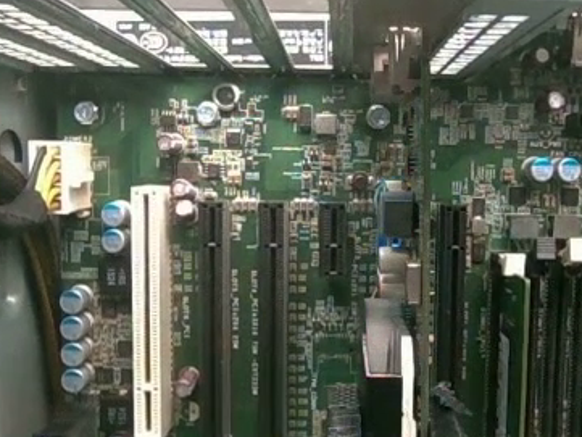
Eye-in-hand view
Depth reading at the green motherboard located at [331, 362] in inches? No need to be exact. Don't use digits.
nine inches

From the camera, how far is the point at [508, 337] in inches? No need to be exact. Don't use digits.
eight inches

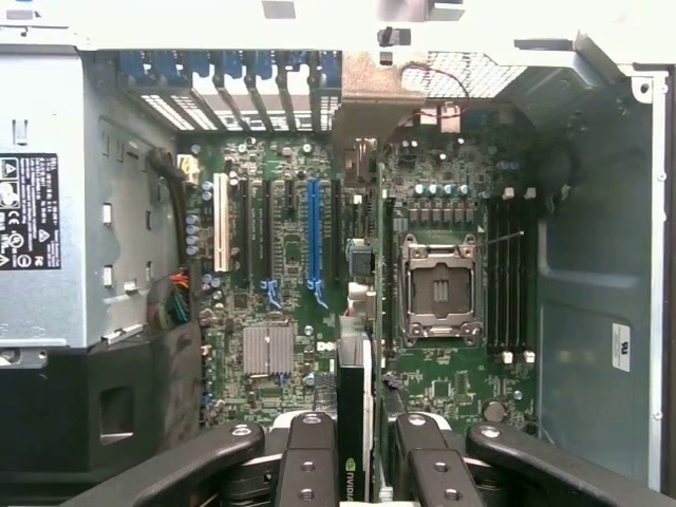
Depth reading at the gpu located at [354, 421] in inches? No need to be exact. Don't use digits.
five inches

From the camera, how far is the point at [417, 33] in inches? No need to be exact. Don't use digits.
nine inches

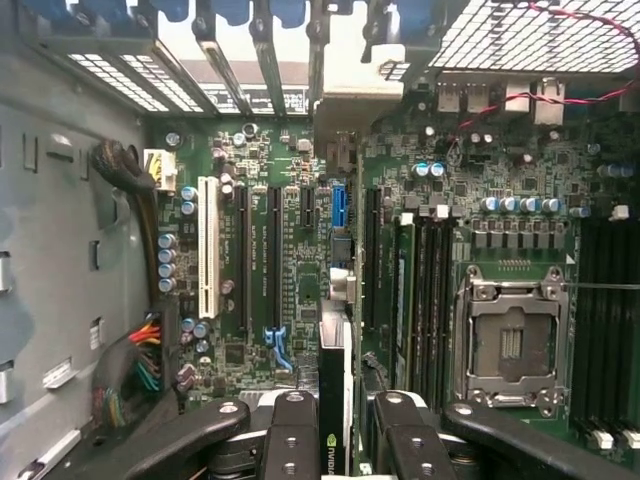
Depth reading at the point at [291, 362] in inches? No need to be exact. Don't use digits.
ten inches

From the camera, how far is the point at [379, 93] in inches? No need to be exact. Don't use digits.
four inches

